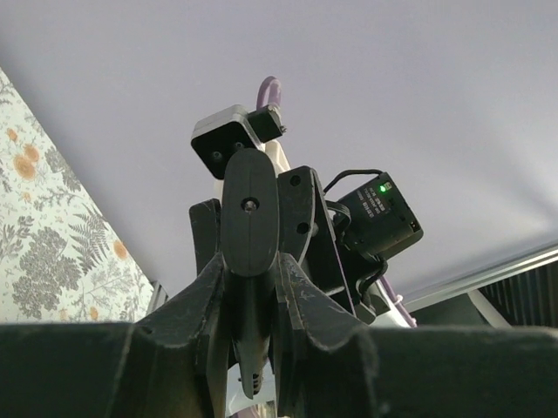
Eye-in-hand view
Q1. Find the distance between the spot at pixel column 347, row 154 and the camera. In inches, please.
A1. Approx. 29.3 inches.

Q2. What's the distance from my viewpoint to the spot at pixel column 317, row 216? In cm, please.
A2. Approx. 23.6 centimetres.

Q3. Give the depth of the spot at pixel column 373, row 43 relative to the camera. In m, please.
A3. Approx. 0.655 metres.

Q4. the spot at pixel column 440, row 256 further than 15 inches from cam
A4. Yes.

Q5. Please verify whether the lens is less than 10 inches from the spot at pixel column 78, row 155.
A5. No.

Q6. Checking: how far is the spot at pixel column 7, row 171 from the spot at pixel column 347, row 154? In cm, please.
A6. Approx. 57.3 centimetres.

